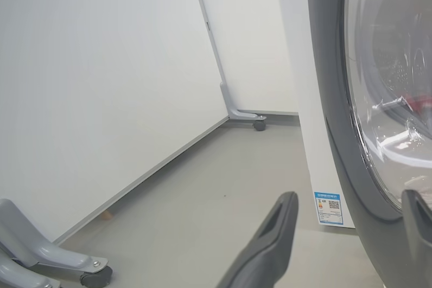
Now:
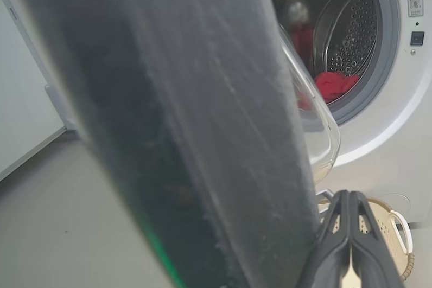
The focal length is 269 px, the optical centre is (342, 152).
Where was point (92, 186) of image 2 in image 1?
[244, 164]
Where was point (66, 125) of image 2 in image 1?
[229, 115]
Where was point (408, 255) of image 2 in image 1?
out of view
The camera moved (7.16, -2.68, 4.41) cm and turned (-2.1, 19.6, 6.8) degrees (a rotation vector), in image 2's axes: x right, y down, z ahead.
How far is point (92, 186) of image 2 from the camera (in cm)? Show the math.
Same point in image 1: (244, 164)
Lens distortion: too large to triangulate
Depth ≈ 75.3 cm
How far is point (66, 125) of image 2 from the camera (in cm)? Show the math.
Same point in image 1: (229, 115)
Lens distortion: too large to triangulate
Depth ≈ 91.3 cm
